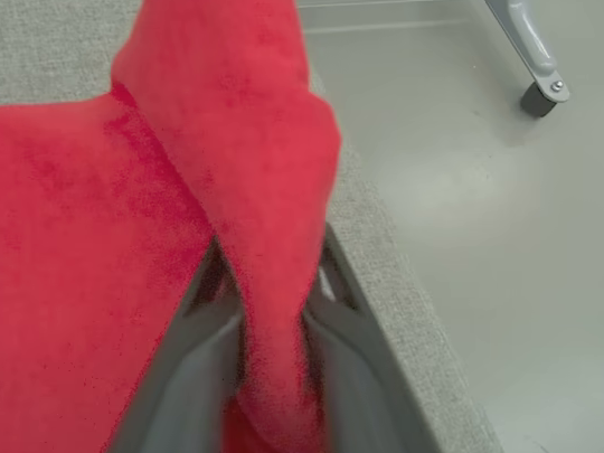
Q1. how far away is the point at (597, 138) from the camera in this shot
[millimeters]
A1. 747 mm

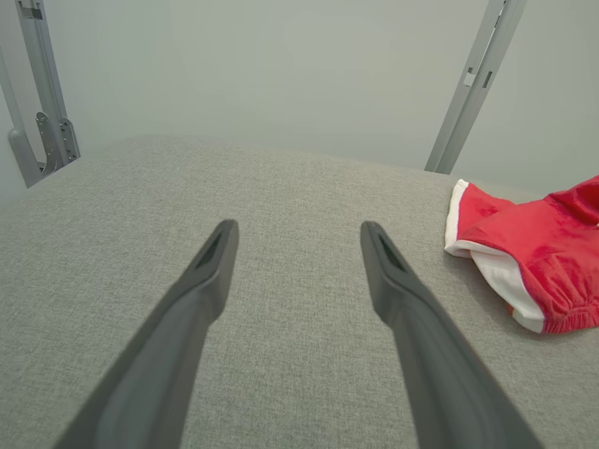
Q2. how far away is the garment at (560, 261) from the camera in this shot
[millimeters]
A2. 245 mm

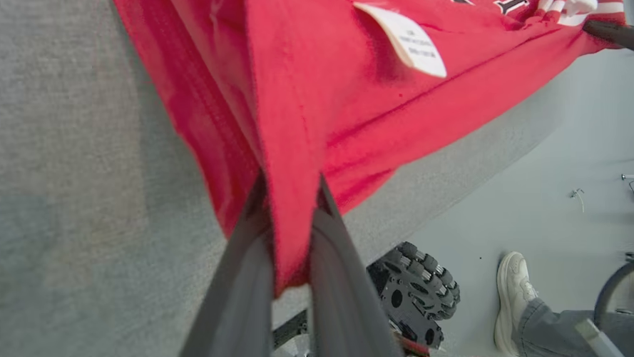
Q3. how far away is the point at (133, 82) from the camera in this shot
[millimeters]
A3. 123 mm

